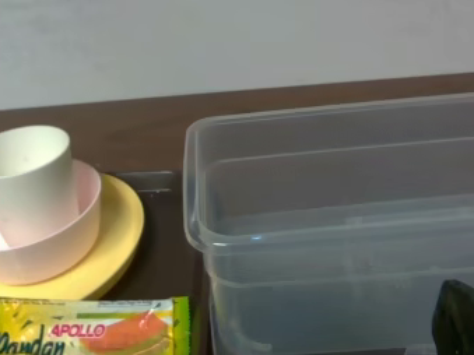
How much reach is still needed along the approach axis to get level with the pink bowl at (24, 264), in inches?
7
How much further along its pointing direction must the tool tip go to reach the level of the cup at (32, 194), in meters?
0.20
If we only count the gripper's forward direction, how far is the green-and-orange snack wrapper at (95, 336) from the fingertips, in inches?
5
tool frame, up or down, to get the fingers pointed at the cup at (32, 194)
down
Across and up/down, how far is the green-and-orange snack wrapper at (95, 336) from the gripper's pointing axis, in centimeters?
left by 6, then down by 14
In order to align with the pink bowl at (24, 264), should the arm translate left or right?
left
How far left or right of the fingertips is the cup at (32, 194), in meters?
left by 0.12
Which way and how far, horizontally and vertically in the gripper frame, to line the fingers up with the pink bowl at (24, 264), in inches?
left by 5, then down by 5
